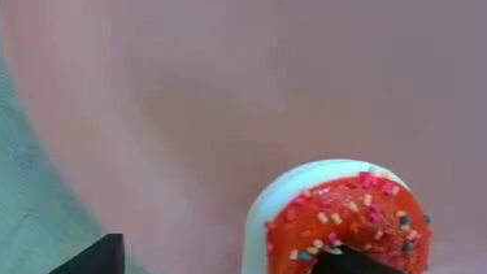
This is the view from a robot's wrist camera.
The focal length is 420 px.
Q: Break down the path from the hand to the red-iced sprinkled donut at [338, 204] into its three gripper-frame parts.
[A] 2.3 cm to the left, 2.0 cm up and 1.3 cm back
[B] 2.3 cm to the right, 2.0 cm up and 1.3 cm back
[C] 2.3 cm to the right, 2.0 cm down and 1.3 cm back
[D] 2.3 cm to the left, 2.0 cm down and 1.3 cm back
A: B
